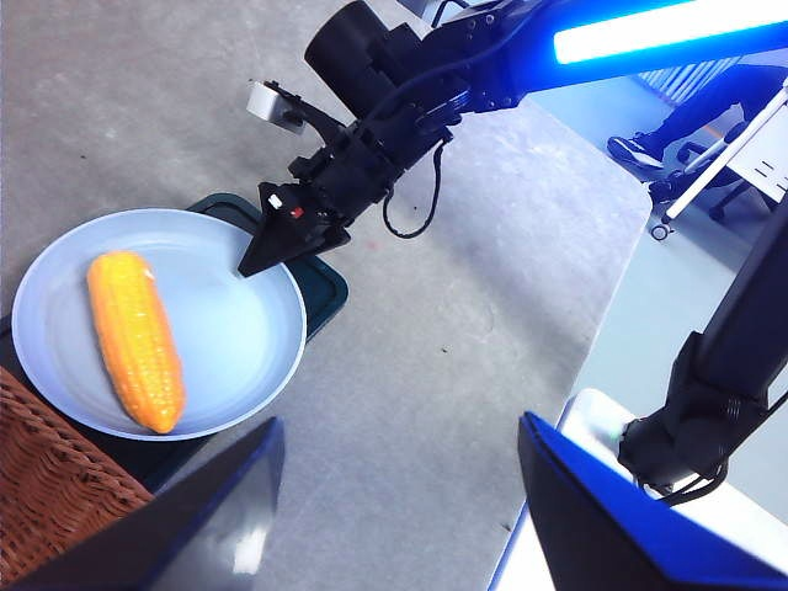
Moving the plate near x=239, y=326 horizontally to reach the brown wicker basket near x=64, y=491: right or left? left
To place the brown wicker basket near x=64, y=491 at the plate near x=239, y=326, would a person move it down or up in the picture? up
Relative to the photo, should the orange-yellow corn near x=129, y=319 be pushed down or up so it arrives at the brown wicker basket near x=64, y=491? down
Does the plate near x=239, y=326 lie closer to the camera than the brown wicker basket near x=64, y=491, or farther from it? farther
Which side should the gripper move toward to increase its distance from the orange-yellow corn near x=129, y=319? right
